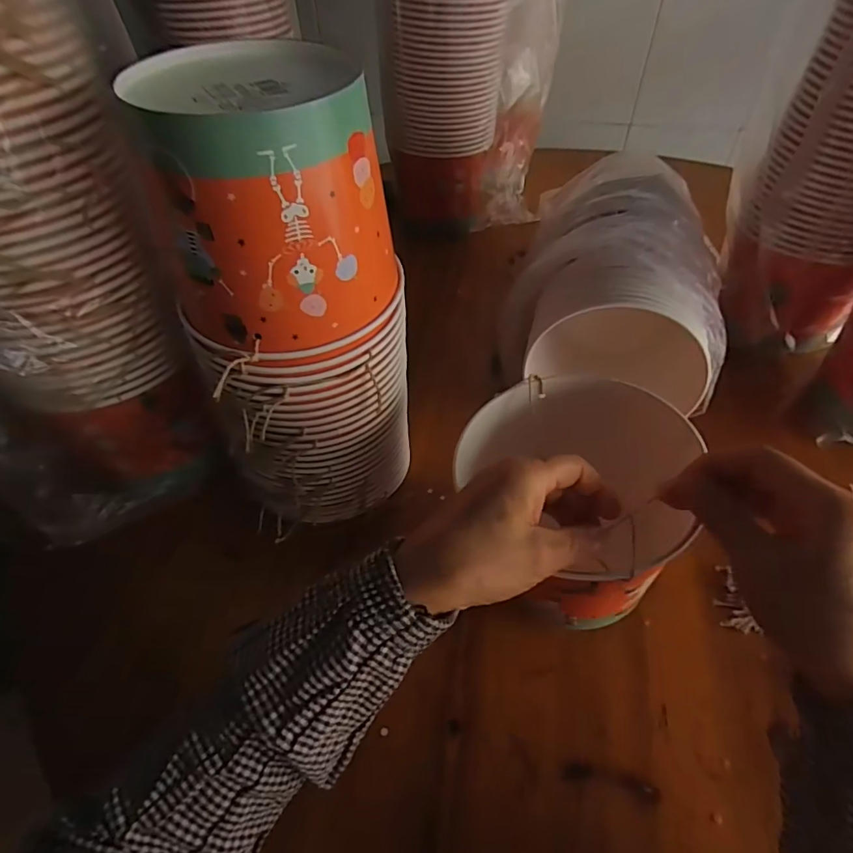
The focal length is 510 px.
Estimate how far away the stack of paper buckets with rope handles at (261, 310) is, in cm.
37.5
